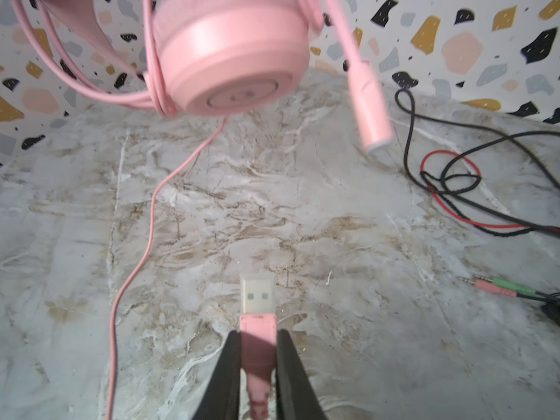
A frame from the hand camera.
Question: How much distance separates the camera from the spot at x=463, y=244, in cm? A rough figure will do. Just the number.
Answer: 30

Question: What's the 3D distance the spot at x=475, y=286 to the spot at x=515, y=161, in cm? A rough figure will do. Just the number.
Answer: 21

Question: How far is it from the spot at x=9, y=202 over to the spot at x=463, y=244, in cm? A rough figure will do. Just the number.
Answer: 68

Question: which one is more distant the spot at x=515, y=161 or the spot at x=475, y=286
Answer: spot at x=515, y=161

